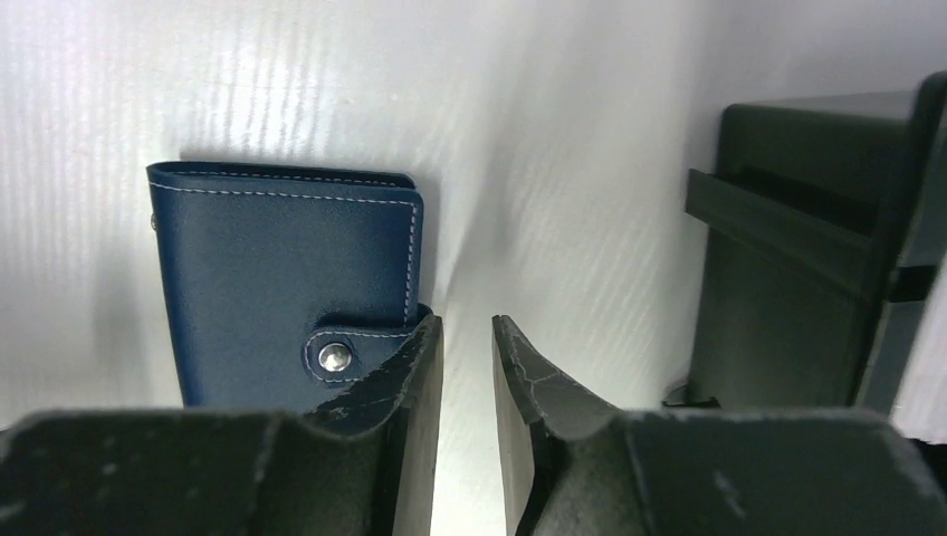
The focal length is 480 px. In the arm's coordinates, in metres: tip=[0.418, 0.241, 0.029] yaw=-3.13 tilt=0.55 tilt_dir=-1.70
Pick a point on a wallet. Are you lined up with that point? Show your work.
Wallet: at (290, 240)
Going straight down, the gripper lands at: (461, 301)
Gap right in the picture ≈ -0.050 m
Gap up in the picture ≈ 0.027 m
Picture right, in the arm's axes = (cos(yaw), sin(yaw)) = (cos(-3.13), sin(-3.13)) = (-1.000, -0.012)
Picture up, in the arm's axes = (-sin(yaw), cos(yaw)) = (0.012, -1.000)
Move = gap right · picture right + gap up · picture up = -0.050 · (-1.000, -0.012) + 0.027 · (0.012, -1.000) = (0.050, -0.026) m
Goal = tip + move = (0.418, 0.241) + (0.050, -0.026) = (0.468, 0.215) m
Distance to move = √(0.050² + (-0.026)²) = 0.056 m
Lined up (within 0.02 m)? 0.056 ≥ 0.02, so no
